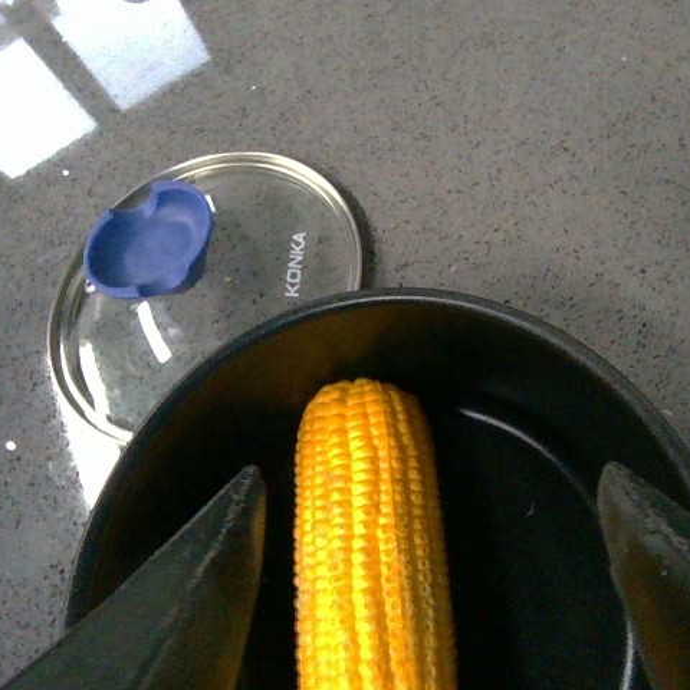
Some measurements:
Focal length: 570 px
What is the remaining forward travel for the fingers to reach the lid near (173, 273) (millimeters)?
138
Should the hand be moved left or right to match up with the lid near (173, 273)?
left
